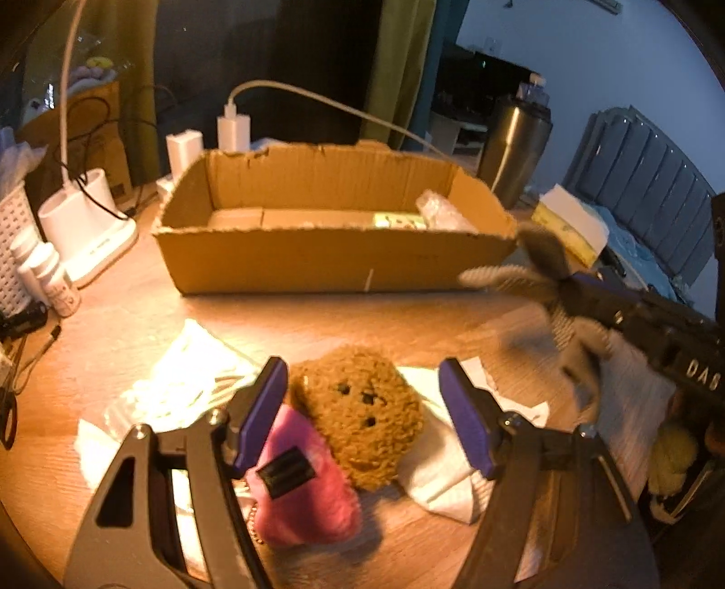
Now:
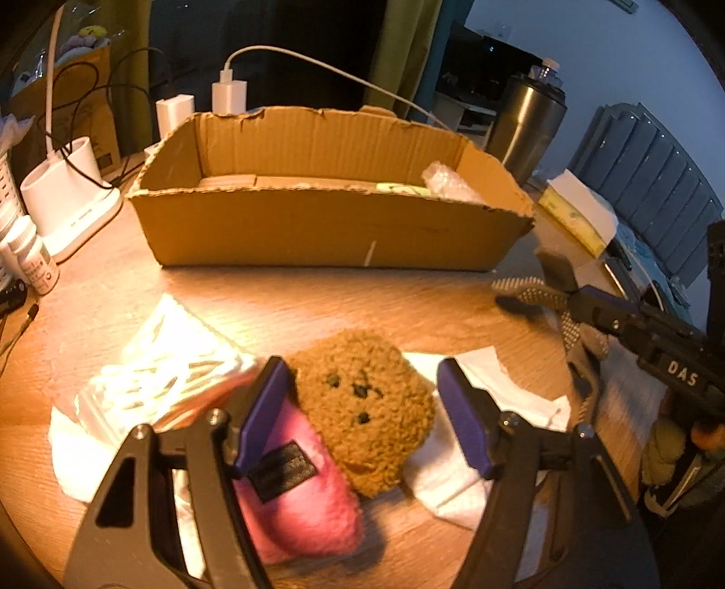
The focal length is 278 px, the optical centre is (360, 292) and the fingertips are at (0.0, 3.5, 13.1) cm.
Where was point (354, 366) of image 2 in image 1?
[363, 377]
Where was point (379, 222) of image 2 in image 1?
[376, 252]
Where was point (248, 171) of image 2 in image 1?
[255, 204]
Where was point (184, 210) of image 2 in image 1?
[203, 246]
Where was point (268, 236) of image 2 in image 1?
[278, 268]
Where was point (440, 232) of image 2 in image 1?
[430, 259]
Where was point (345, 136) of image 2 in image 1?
[342, 170]
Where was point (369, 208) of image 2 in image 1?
[366, 241]
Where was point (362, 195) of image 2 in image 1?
[359, 232]
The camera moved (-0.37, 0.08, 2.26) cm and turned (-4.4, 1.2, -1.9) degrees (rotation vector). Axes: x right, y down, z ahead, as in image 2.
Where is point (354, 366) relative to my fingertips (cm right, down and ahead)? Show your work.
Match in image 1: (363, 377)
Lens distortion: too large to triangulate
Depth ≈ 10.8 cm
Right of the camera = (x - centre x) · depth / focal length = (354 - 360) · 10.8 / 278 = -0.2 cm
Down from the camera = (y - centre y) · depth / focal length = (366 - 292) · 10.8 / 278 = 2.9 cm
Offset = (right, down, depth) - fingertips = (-0.2, 2.9, 10.8) - (0.0, 3.5, 13.1) = (-0.2, -0.6, -2.3) cm
Between the fingers? maybe
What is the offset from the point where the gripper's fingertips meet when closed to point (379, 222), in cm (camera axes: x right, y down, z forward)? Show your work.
Match in image 1: (376, 252)
Lens distortion: small
With the camera's turn undone = (376, 252) rotated by (4.4, -1.2, 1.9) degrees = (372, 230)
Shift in y = 230 - 222 = 8 px, too small to triangulate
Depth ≈ 14.9 cm
Right of the camera ≈ 1.1 cm
Down from the camera ≈ -3.9 cm
Offset = (right, down, depth) - fingertips = (1.1, -3.9, 14.9) - (0.0, 3.5, 13.1) = (1.1, -7.4, 1.8) cm
Between the fingers? no
